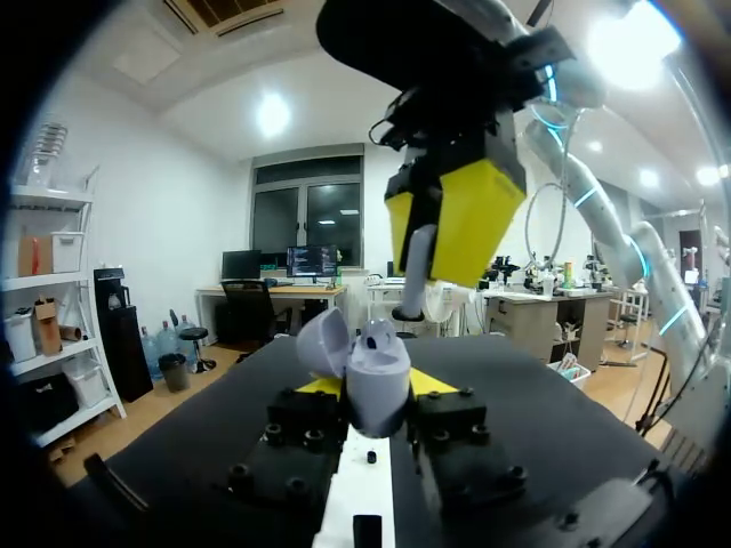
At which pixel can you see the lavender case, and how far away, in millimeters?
[379, 383], 84 millimeters

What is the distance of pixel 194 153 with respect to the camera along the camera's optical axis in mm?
1890

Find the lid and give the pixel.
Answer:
(323, 340)

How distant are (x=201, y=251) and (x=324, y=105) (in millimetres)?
2095

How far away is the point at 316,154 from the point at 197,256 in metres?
1.99

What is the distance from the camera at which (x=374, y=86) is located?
1.59 metres

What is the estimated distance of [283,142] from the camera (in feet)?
8.16

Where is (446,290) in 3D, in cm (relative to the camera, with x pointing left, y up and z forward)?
(-34.8, -5.7, 116.7)

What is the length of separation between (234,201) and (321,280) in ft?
5.94

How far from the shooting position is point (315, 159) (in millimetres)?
2939

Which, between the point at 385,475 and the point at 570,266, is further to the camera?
the point at 570,266

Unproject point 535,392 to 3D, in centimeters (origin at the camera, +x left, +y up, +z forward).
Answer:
(-27.2, -19.4, 31.2)

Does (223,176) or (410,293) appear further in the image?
(223,176)

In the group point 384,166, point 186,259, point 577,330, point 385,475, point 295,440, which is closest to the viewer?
point 295,440

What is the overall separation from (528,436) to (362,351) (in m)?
0.29

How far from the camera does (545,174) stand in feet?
7.90

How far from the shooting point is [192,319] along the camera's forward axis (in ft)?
6.79

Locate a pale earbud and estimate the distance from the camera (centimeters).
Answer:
(417, 274), 8.2 centimeters

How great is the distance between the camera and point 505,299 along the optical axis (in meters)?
1.38

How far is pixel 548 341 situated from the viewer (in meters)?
1.24
